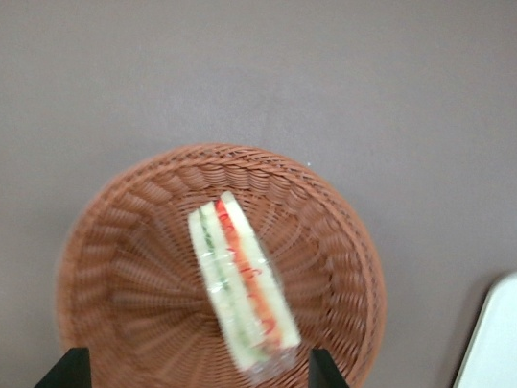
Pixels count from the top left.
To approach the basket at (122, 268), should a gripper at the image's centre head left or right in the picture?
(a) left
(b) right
(a) left
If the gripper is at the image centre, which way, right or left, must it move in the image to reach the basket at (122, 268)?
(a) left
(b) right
(a) left
